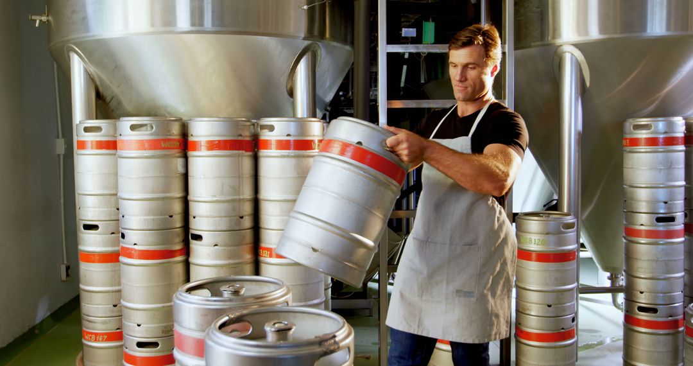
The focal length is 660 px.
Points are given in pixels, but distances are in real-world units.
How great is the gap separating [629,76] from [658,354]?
1542 millimetres

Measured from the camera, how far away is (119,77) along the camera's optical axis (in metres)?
3.56

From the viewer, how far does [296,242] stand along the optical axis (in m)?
1.80

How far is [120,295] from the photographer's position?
10.7 ft

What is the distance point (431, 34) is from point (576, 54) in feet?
2.68

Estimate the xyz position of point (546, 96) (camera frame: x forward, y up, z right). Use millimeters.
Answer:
(4035, 525, 1216)

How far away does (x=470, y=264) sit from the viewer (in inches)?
83.6

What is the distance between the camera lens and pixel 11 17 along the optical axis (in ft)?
13.2

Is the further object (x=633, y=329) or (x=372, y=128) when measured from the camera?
(x=633, y=329)

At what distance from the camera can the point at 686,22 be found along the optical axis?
359cm

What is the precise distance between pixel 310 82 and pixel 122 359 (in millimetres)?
1718

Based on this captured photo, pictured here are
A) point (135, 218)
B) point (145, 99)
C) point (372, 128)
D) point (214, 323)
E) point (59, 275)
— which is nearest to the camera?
point (214, 323)

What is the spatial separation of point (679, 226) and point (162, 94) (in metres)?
2.91

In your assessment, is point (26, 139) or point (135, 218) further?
point (26, 139)

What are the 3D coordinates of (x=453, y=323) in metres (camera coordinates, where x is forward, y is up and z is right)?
(2.13, -0.45, 0.34)

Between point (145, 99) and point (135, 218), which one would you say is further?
point (145, 99)

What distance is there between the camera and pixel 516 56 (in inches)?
157

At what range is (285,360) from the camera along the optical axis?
1265 millimetres

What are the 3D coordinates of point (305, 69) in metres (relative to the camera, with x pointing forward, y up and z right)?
(3.60, 0.62, -0.22)

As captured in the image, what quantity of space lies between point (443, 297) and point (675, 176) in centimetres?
209

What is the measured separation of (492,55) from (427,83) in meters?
2.62

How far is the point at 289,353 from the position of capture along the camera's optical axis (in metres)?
1.27

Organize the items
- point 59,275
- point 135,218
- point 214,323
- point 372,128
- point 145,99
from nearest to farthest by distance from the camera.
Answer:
point 214,323
point 372,128
point 135,218
point 145,99
point 59,275
